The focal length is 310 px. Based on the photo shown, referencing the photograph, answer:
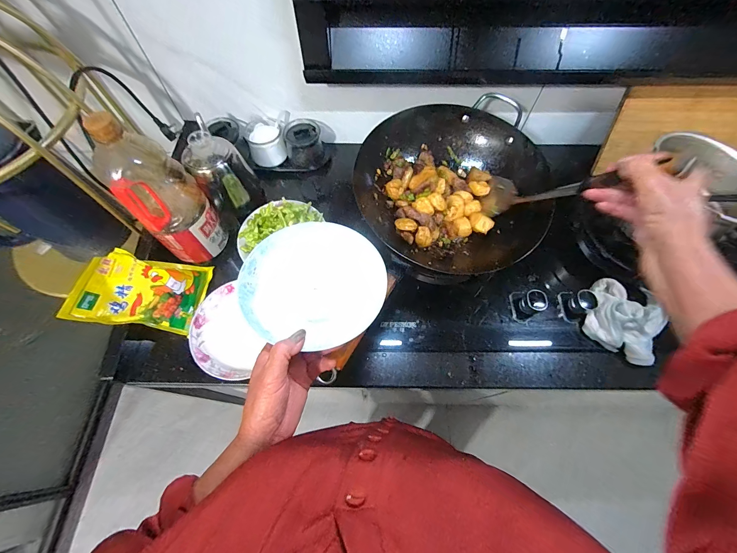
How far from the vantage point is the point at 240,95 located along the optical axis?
0.68 meters

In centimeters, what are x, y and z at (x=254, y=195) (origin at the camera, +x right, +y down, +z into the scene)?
(-24.9, -17.6, 68.1)

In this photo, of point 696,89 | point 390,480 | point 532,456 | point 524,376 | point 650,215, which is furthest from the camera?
point 532,456

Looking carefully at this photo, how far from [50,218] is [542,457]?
1597mm

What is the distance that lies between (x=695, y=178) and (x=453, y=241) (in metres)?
0.32

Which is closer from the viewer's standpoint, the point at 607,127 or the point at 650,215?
the point at 650,215

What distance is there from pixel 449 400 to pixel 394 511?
1124mm

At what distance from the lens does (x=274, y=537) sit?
17.7 centimetres

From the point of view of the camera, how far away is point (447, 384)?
0.54 meters

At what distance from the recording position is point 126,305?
524 millimetres

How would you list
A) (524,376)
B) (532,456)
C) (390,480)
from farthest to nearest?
(532,456) → (524,376) → (390,480)

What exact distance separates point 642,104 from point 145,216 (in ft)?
3.16

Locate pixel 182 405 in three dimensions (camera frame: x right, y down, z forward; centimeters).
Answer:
(-75.7, 52.5, 127.6)

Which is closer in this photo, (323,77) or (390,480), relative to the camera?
(390,480)

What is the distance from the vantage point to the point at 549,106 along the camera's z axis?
2.298 ft

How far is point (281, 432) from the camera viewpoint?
0.30 metres

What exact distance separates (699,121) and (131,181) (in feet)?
3.51

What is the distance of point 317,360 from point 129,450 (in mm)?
1355

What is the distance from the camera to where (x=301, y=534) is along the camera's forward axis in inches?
6.99

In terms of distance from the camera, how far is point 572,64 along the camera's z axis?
0.55 meters

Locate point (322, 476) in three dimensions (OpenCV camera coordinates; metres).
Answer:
(-0.032, 0.140, 0.219)

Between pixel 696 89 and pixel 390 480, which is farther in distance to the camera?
pixel 696 89

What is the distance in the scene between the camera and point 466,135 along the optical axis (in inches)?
23.78
